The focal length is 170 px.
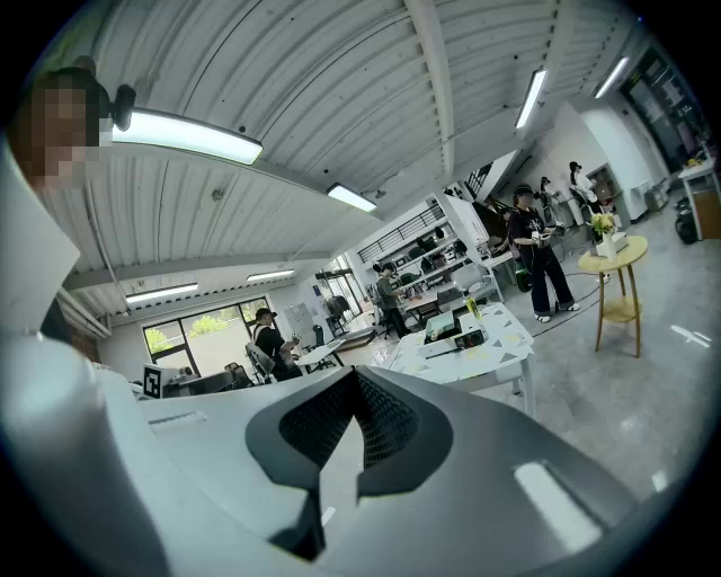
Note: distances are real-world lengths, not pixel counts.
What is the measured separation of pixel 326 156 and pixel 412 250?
258.0 cm

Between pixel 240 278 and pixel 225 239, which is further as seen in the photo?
pixel 240 278

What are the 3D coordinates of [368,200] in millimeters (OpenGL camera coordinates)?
(178, 1343, -2524)

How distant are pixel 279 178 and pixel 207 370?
461.5 cm

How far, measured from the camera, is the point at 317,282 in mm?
5426

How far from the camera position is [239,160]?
948mm

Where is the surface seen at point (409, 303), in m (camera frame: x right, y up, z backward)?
(1.043, -0.371, -3.346)

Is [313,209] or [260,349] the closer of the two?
[260,349]

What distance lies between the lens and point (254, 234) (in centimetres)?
252.3

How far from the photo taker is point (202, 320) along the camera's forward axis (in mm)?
3484

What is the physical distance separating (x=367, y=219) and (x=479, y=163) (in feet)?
9.61

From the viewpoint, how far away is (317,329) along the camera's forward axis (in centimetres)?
413.2

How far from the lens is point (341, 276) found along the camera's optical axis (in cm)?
568.8

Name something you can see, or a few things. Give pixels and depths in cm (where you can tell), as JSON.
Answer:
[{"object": "round wooden side table", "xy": [614, 254]}, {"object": "stove", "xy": [453, 333], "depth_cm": 80.5}]

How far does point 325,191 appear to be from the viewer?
7.049 feet

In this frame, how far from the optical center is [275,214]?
2334 mm

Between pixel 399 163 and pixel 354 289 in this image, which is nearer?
pixel 399 163

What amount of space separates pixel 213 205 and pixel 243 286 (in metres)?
3.51
